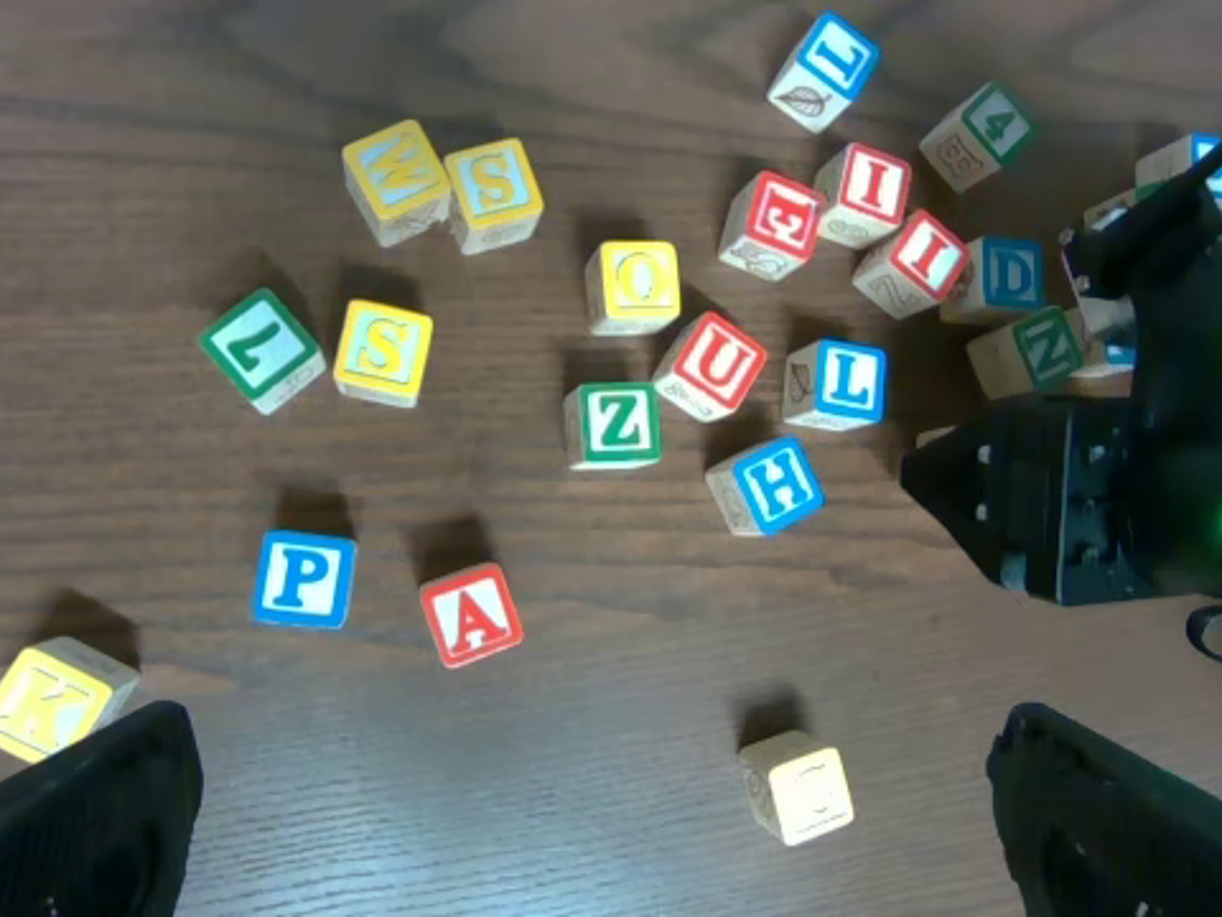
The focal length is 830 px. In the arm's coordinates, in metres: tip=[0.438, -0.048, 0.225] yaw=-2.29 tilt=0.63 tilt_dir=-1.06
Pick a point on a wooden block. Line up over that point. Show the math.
Wooden block: at (800, 801)
Where the gripper would land: (450, 629)
Gap right in the picture ≈ 0.132 m
Gap up in the picture ≈ -0.065 m
Picture right, in the arm's axes = (cos(yaw), sin(yaw)) = (cos(-2.29), sin(-2.29)) = (-0.659, -0.752)
Picture up, in the arm's axes = (-sin(yaw), cos(yaw)) = (0.752, -0.659)
Move = gap right × picture right + gap up × picture up = 0.132 × (-0.659, -0.752) + (-0.065) × (0.752, -0.659) = (-0.136, -0.056) m
Target = tip + move = (0.438, -0.048) + (-0.136, -0.056) = (0.302, -0.104) m
Length of the move = √((-0.136)² + (-0.056)²) = 0.147 m
Already lined up (within 0.02 m)? 0.147 ≥ 0.02, so no
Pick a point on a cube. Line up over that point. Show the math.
Cube: at (833, 393)
Where the gripper would land: (450, 629)
Gap right in the picture ≈ 0.148 m
Gap up in the picture ≈ 0.091 m
Picture right, in the arm's axes = (cos(yaw), sin(yaw)) = (cos(-2.29), sin(-2.29)) = (-0.659, -0.752)
Picture up, in the arm's axes = (-sin(yaw), cos(yaw)) = (0.752, -0.659)
Move = gap right × picture right + gap up × picture up = 0.148 × (-0.659, -0.752) + 0.091 × (0.752, -0.659) = (-0.029, -0.171) m
Target = tip + move = (0.438, -0.048) + (-0.029, -0.171) = (0.409, -0.219) m
Length of the move = √((-0.029)² + (-0.171)²) = 0.173 m
Already lined up (within 0.02 m)? 0.173 ≥ 0.02, so no
